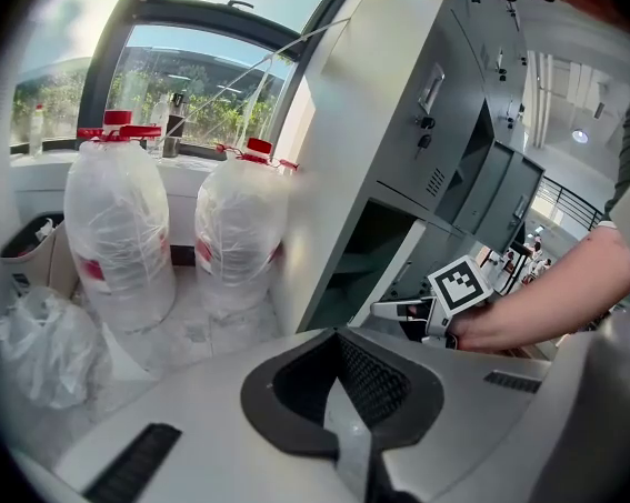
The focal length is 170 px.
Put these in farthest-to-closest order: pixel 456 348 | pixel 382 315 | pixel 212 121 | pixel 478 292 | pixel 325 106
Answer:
1. pixel 212 121
2. pixel 325 106
3. pixel 382 315
4. pixel 456 348
5. pixel 478 292

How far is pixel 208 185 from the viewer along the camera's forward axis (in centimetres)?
33.8

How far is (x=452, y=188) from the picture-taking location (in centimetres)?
55.6

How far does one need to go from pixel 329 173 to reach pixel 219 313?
506 mm

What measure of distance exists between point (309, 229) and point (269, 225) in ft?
0.34

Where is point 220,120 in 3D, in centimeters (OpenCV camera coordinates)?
(-45.1, -60.3, 61.5)

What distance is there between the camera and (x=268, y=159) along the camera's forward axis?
0.40 meters

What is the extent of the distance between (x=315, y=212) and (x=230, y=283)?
1.003 ft

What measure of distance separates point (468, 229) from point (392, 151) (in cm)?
57.3

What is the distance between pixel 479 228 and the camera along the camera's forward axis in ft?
1.62

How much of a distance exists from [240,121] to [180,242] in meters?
0.61

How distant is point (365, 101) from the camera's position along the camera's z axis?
25.0 centimetres

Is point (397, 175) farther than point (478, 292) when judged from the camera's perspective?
Yes

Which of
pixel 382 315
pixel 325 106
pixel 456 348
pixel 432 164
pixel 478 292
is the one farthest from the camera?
pixel 325 106

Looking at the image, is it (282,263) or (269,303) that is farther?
(269,303)

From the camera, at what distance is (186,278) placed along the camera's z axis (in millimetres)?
553

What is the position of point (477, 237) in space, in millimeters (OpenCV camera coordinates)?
(653, -58, 504)

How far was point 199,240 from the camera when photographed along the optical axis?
0.39 metres

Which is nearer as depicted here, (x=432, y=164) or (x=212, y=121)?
(x=432, y=164)

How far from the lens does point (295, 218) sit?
46.9 centimetres

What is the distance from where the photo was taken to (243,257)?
414 millimetres

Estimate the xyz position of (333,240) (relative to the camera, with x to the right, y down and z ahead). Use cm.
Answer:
(3.6, -2.1, 31.8)

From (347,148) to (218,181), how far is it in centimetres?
28.2
